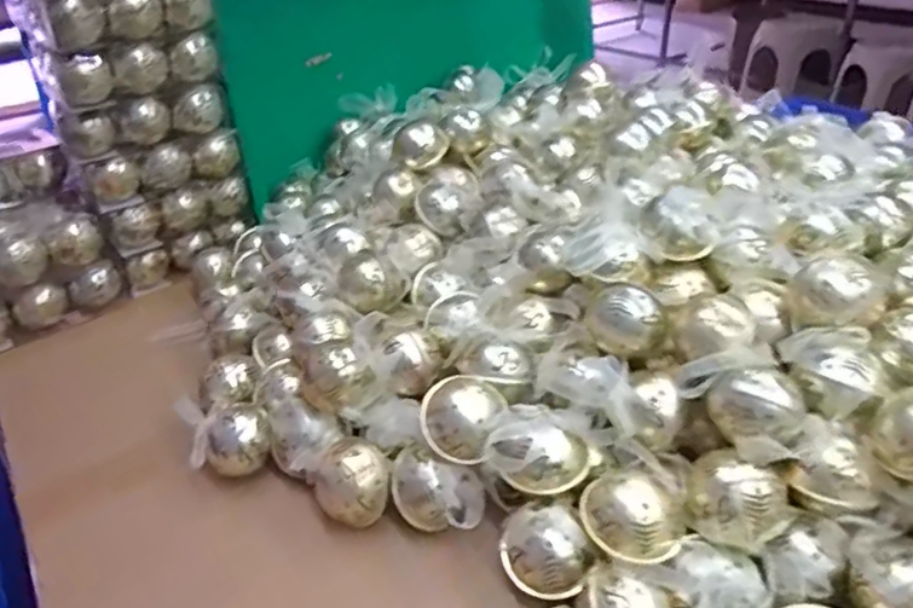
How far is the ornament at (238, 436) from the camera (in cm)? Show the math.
Endpoints: (238, 403), (238, 479)
Real size: about 6.0 cm
Apparent size = 479 - 403 = 76 px
Focal length: about 700 px
Depth = focal length * real size / apparent size = 700 * 6.0 / 76 = 55.3 cm
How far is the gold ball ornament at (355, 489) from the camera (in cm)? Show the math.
Endpoints: (350, 437), (350, 529)
Real size: about 6.6 cm
Apparent size = 529 - 437 = 92 px
Depth = focal length * real size / apparent size = 700 * 6.6 / 92 = 50.2 cm
